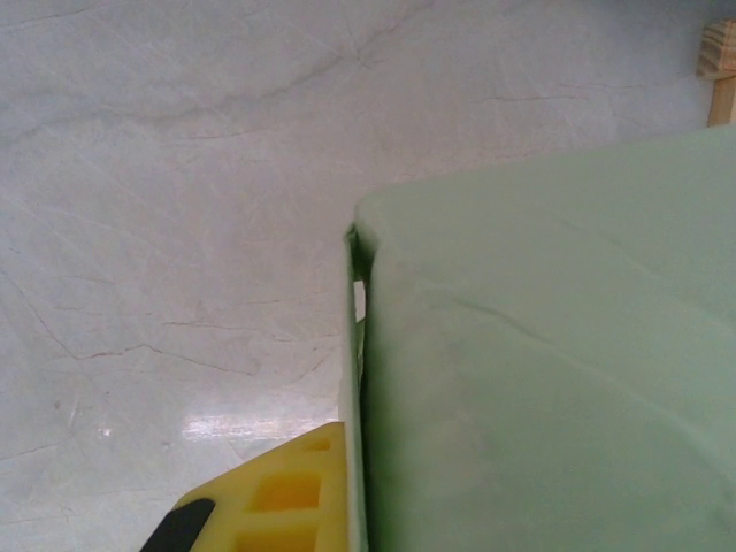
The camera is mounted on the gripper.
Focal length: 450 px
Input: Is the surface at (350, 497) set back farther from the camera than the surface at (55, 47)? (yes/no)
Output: no
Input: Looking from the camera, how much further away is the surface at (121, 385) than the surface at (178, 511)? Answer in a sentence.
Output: The gap is 7.3 inches.
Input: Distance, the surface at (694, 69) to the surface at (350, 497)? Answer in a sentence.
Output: The distance is about 13.2 inches.
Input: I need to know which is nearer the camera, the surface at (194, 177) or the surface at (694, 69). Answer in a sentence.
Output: That would be the surface at (194, 177).
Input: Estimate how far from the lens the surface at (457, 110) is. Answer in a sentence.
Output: The depth is 9.9 inches.
